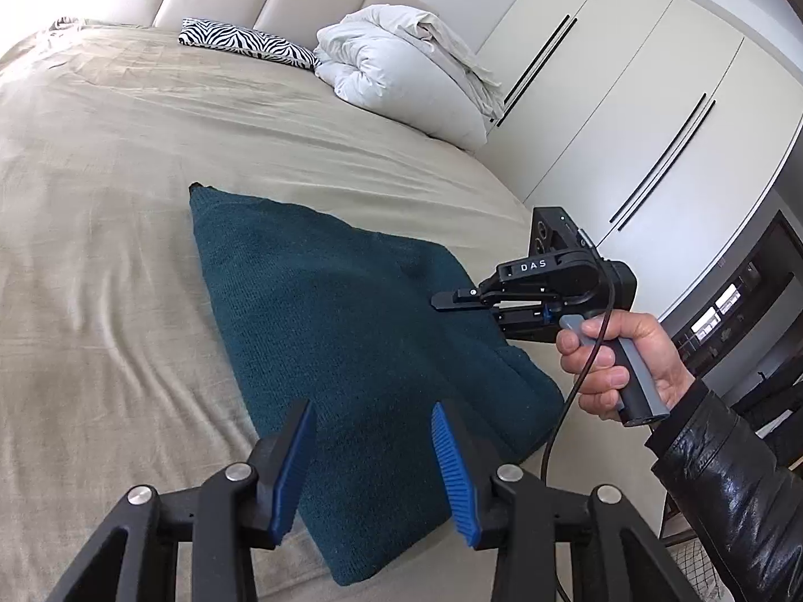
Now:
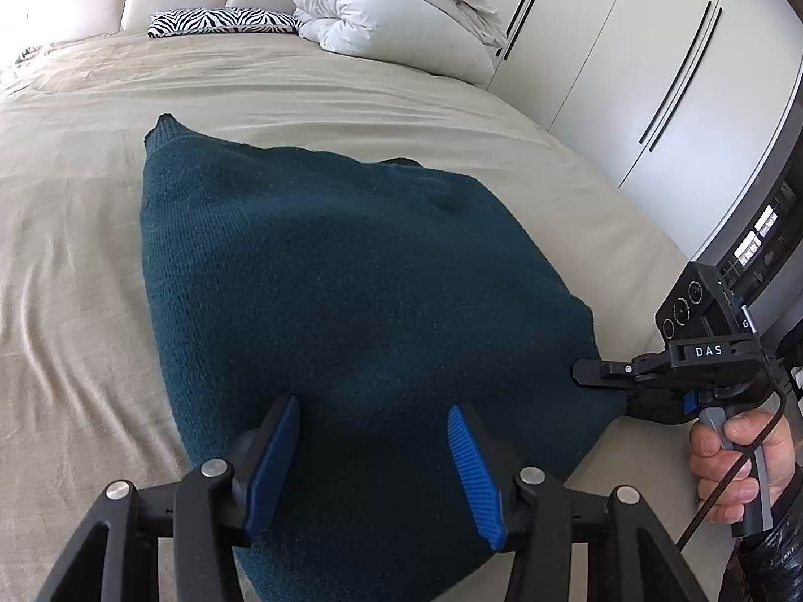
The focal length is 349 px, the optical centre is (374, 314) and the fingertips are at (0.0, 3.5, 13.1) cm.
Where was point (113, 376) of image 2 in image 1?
[197, 380]
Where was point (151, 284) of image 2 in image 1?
[220, 326]
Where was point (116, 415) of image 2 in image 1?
[201, 410]
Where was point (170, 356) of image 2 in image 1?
[241, 373]
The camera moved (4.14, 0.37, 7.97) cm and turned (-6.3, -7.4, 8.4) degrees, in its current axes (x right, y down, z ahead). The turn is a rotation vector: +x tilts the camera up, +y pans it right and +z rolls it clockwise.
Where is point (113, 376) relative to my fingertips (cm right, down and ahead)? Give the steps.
In image 1: (197, 380)
Lens distortion: too large to triangulate
Estimated depth ≈ 12.0 cm
Right of the camera ≈ -11.5 cm
Down from the camera ≈ 2.7 cm
From the fingertips = (right, down, depth) − fingertips = (-11.5, 2.7, 12.0) − (0.0, 3.5, 13.1) = (-11.5, -0.8, -1.1) cm
Would closing now pinch that exact spot? no
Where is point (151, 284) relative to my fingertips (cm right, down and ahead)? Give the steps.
In image 1: (220, 326)
Lens distortion: too large to triangulate
Estimated depth ≈ 12.9 cm
Right of the camera ≈ -9.8 cm
Down from the camera ≈ -1.4 cm
From the fingertips = (right, down, depth) − fingertips = (-9.8, -1.4, 12.9) − (0.0, 3.5, 13.1) = (-9.8, -4.9, -0.2) cm
Would closing now pinch that exact spot? no
